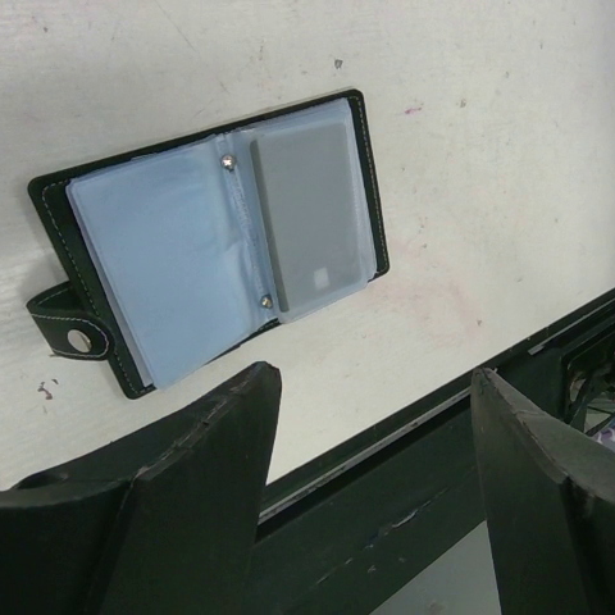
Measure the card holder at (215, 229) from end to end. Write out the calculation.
Real size ≈ 17.3 cm
Opposite edges: (28, 304), (378, 205)
Size in the image = √((378 - 28)² + (304 - 205)²) = 364 px
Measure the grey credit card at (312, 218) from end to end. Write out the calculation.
Real size ≈ 8.5 cm
Opposite edges: (297, 129), (325, 295)
Size in the image = √((325 - 297)² + (295 - 129)²) = 168 px
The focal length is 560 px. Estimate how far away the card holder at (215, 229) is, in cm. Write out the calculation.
Distance from the camera = focal length × real size / size in the image = 560 × 17.3 / 364 = 26.6 cm
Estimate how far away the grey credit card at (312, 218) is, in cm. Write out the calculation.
Distance from the camera = focal length × real size / size in the image = 560 × 8.5 / 168 = 28.3 cm
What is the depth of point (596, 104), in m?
0.43
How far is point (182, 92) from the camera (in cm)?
23.1
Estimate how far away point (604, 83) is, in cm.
42.7
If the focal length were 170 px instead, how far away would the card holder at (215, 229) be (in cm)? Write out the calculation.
Distance from the camera = focal length × real size / size in the image = 170 × 17.3 / 364 = 8.1 cm
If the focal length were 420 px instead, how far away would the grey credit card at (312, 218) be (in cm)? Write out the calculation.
Distance from the camera = focal length × real size / size in the image = 420 × 8.5 / 168 = 21.2 cm
